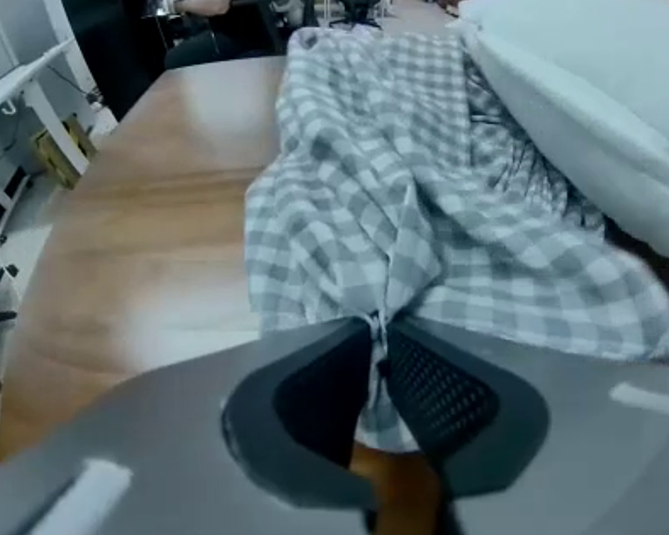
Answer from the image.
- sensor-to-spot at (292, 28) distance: 95 centimetres
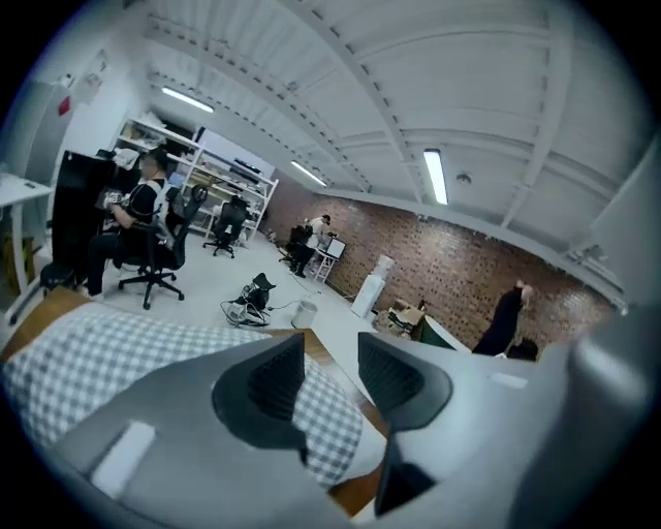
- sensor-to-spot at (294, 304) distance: 222 centimetres
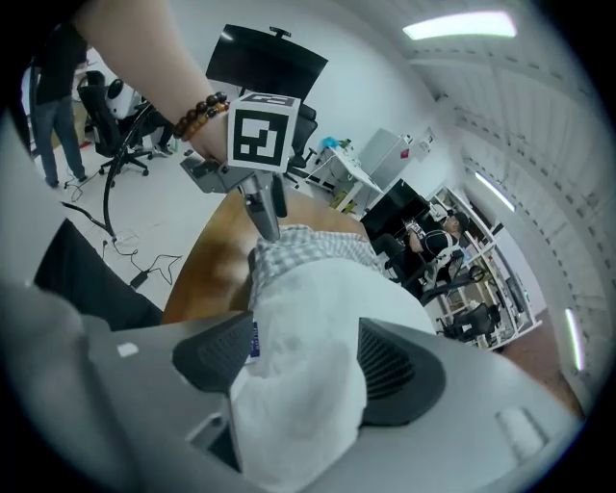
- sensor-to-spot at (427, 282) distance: 110 centimetres
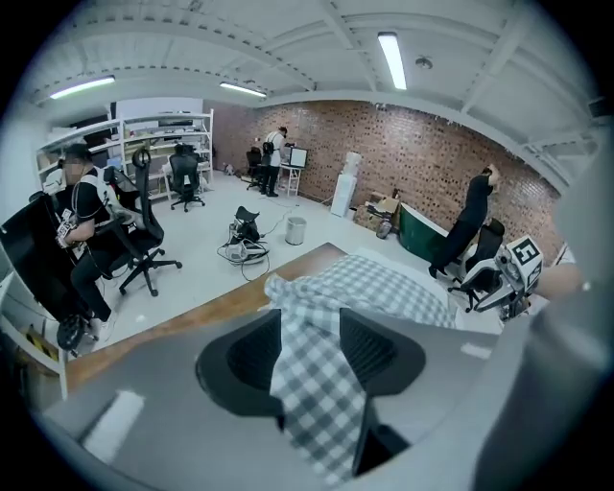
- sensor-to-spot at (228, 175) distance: 414 centimetres
